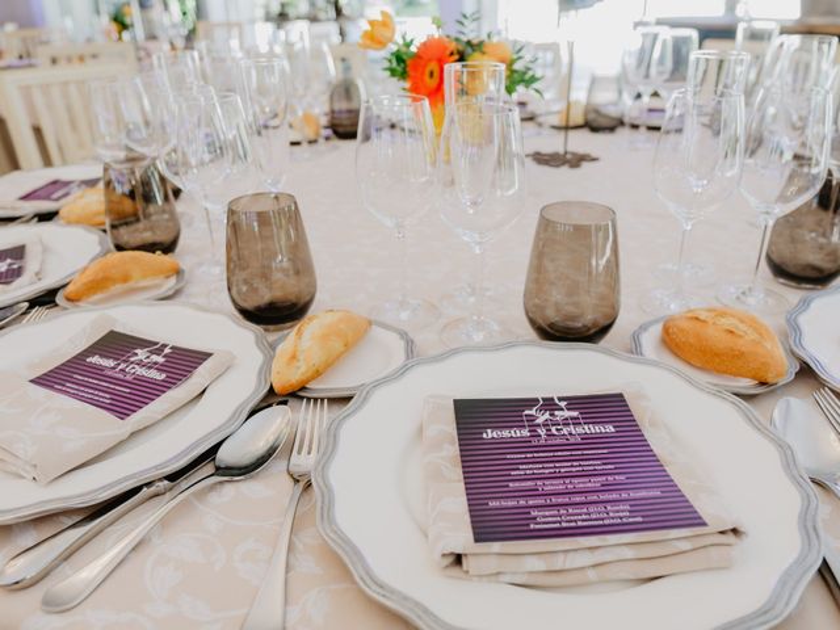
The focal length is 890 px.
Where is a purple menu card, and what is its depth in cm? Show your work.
Pixel: (562, 470)
Edges: (460, 449), (696, 509)
Size in the image = sqrt((696 - 460)**2 + (509 - 449)**2) = 244 px
Physical size ~ 13.8 cm
Distance from the camera = focal length * physical size / size in the image = 890 * 13.8 / 244 = 50.3 cm
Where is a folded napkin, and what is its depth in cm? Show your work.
Pixel: (570, 550)
Edges: (428, 505), (740, 534)
Size in the image = sqrt((740 - 428)**2 + (534 - 505)**2) = 313 px
Physical size ~ 16.2 cm
Distance from the camera = focal length * physical size / size in the image = 890 * 16.2 / 313 = 46.1 cm
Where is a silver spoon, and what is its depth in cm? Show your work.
Pixel: (227, 467)
Edges: (43, 609), (288, 415)
Size in the image = sqrt((288 - 43)**2 + (609 - 415)**2) = 313 px
Physical size ~ 19.0 cm
Distance from the camera = focal length * physical size / size in the image = 890 * 19.0 / 313 = 54.0 cm
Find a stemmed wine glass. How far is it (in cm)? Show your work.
Pixel: (481, 194)
Edges: (473, 344), (488, 100)
Size in the image = sqrt((488 - 473)**2 + (344 - 100)**2) = 244 px
Physical size ~ 18.4 cm
Distance from the camera = focal length * physical size / size in the image = 890 * 18.4 / 244 = 67.1 cm
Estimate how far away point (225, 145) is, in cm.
79.8
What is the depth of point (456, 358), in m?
0.623
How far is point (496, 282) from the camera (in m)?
0.810
